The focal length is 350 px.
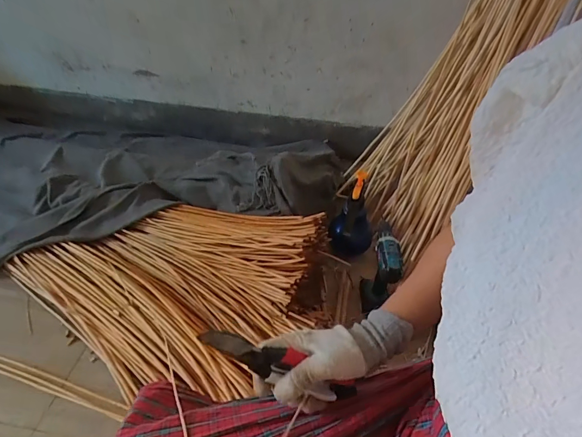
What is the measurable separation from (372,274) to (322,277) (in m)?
0.172

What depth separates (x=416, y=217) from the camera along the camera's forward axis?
3.534 ft

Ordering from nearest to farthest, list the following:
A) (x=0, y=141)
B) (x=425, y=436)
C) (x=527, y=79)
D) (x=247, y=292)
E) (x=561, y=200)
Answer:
(x=561, y=200) < (x=527, y=79) < (x=425, y=436) < (x=247, y=292) < (x=0, y=141)

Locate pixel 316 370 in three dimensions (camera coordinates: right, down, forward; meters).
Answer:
(0.026, 0.153, 0.354)

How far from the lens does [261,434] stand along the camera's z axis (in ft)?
1.243

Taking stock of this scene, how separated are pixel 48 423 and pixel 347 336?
2.366 ft

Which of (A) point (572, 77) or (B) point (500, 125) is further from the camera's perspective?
(B) point (500, 125)

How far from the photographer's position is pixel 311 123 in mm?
1364

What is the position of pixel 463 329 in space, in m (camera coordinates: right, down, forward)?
(0.118, 0.076, 0.239)

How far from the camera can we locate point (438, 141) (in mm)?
1058

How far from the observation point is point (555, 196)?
212mm

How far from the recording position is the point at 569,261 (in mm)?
193

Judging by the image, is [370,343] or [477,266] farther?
[370,343]

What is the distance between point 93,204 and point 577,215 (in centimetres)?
105.1

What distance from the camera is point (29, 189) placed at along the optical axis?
1.102 meters

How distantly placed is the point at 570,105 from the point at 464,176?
0.863m

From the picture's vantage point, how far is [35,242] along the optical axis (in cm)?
93.7

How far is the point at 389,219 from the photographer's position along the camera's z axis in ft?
3.811

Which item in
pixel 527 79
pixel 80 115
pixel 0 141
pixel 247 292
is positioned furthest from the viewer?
pixel 80 115

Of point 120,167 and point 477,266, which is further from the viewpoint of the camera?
point 120,167

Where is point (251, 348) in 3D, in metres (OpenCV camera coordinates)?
(-0.040, 0.133, 0.357)

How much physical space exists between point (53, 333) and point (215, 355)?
45.2 cm

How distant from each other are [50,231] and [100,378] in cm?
42.4
